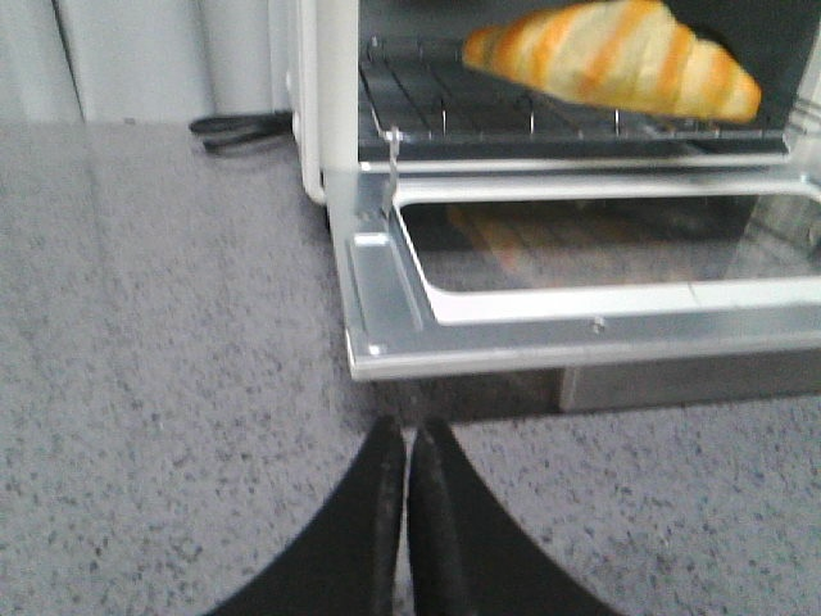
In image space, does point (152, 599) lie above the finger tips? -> No.
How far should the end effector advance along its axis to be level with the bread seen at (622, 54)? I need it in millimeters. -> Roughly 209 millimetres.
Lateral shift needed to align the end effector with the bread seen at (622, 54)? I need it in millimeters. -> 100 millimetres right to line up with the bread seen at (622, 54).
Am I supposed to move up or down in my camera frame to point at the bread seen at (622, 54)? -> The gripper should go up.
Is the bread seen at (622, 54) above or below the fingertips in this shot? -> The bread seen at (622, 54) appears above the fingertips in the shot.
